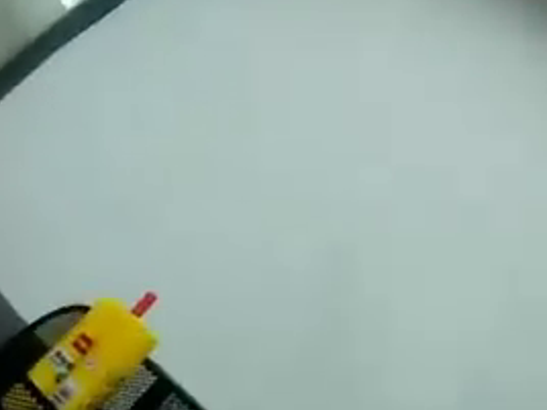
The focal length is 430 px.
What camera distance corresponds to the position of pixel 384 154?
76.9 centimetres

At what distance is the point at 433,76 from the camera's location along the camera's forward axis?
0.89 m

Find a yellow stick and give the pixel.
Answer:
(88,360)

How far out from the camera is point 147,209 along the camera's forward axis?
690mm

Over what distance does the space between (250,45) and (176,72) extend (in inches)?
6.82

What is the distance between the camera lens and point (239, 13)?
97.3 centimetres

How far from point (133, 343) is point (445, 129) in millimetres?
762

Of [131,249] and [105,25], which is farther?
[105,25]

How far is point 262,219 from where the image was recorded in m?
0.69

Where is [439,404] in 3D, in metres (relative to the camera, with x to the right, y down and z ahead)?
(0.262, 0.263, 0.552)

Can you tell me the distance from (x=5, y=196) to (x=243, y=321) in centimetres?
50.4

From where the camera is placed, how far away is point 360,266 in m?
0.66

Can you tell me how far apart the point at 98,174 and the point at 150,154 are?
0.10 metres

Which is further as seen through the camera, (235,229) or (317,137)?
(317,137)

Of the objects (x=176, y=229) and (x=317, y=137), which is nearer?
(x=176, y=229)

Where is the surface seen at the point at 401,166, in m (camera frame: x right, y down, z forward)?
(0.232, -0.076, 0.757)

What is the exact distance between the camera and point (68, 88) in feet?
2.76

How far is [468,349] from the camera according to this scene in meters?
0.59
